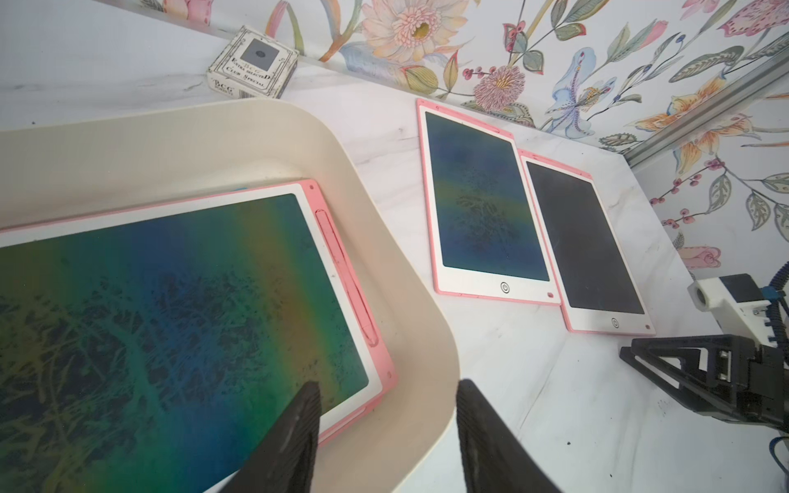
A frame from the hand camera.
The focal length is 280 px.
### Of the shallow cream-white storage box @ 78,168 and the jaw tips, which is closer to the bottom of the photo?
the jaw tips

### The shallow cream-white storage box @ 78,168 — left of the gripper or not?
yep

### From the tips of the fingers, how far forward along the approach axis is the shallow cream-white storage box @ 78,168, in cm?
approx. 11 cm

